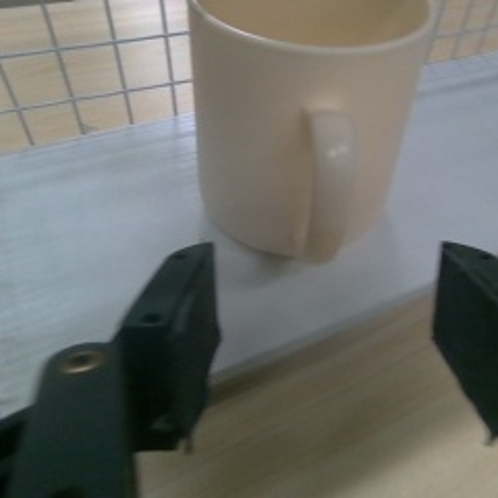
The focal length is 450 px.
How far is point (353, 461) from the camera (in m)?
0.15
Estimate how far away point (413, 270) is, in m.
0.19
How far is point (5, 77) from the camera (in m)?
0.20
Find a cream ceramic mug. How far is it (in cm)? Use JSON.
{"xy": [308, 65], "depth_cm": 12.5}
